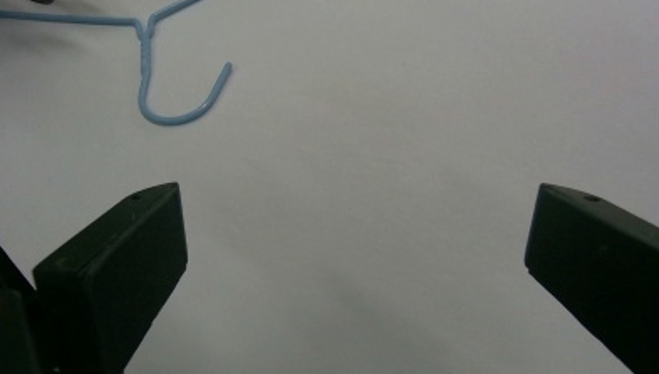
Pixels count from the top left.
Please verify whether the lens is less than 9cm from the spot at column 364, row 326. Return JSON.
Answer:
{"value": false}
Along the viewing direction, how far away is the spot at column 314, row 19 in cm? Return JSON.
Answer:
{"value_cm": 25.1}
Checking: how far is the spot at column 42, row 327 from my camera right now in cm? Return JSON.
Answer:
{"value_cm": 5.7}
In this picture, how far from the camera is the spot at column 597, row 317 in cm? Return JSON.
Answer:
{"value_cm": 7.6}
Is the spot at column 212, row 296 further away from the camera than the spot at column 601, row 151? Return JSON.
Answer:
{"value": false}
